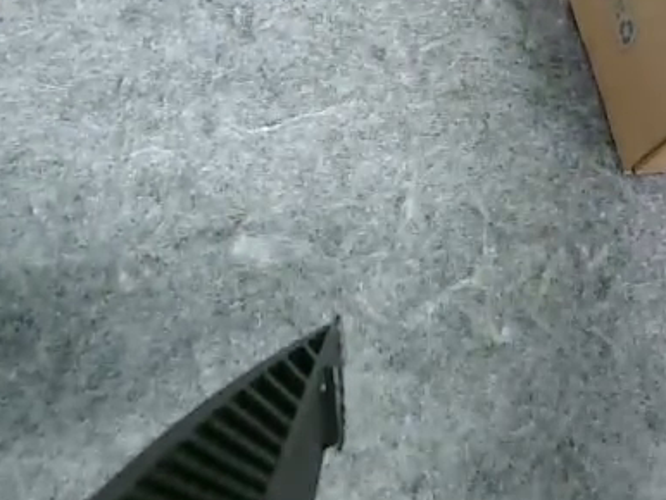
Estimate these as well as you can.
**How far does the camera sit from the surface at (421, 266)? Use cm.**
22.5 cm

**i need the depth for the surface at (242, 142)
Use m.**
0.230 m

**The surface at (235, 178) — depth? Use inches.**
8.9 in

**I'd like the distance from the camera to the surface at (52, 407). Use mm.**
198 mm

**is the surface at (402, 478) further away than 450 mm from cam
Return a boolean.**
false

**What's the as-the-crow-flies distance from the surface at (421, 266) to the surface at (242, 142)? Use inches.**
2.5 in

